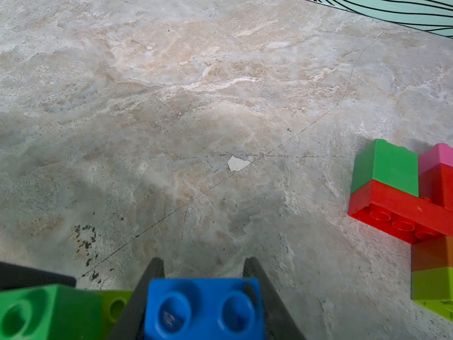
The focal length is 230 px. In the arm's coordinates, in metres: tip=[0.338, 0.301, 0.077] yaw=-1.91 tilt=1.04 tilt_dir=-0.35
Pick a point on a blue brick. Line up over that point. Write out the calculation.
Blue brick: pixel (204, 313)
Where the gripper would land: (196, 283)
Error right in the picture ≈ 0.000 m
Error up in the picture ≈ -0.012 m
Picture right, in the arm's axes = (cos(yaw), sin(yaw)) = (cos(-1.91), sin(-1.91)) = (-0.333, -0.943)
Picture up, in the arm's axes = (-sin(yaw), cos(yaw)) = (0.943, -0.333)
Move = error right · picture right + error up · picture up = 0.000 · (-0.333, -0.943) + (-0.012) · (0.943, -0.333) = (-0.011, 0.004) m
New position = tip + move = (0.338, 0.301) + (-0.011, 0.004) = (0.327, 0.305) m
Length of the move = √((-0.011)² + 0.004²) = 0.012 m
Lined up to begin with (within 0.02 m)? 0.012 < 0.02, so yes
